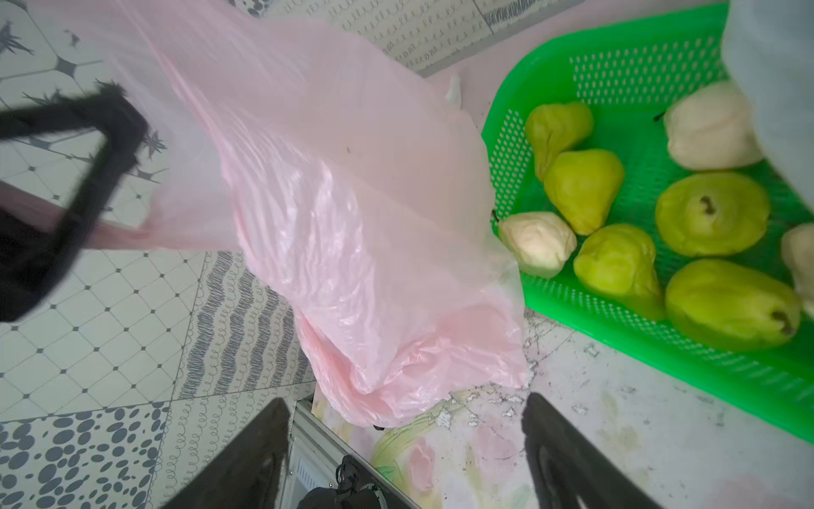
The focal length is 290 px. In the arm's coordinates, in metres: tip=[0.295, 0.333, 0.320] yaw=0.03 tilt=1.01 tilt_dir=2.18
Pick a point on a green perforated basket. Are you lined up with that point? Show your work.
Green perforated basket: pixel (639, 67)
Going straight down, the gripper lands at: (589, 372)
Offset right in the picture ~ 0.104 m
Offset up in the picture ~ 0.270 m
Picture right, in the arm's axes = (cos(yaw), sin(yaw)) = (cos(0.03), sin(0.03)) = (1.000, 0.030)
Picture up, in the arm's axes = (-sin(yaw), cos(yaw)) = (-0.030, 1.000)
Move = offset right * picture right + offset up * picture up = 0.104 * (1.000, 0.030) + 0.270 * (-0.030, 1.000) = (0.096, 0.273) m
Goal = tip + move = (0.295, 0.333) + (0.096, 0.273) = (0.391, 0.606) m
Length of the move = sqrt(0.096**2 + 0.273**2) = 0.289 m
Lined up (within 0.02 m)? 0.289 >= 0.02, so no
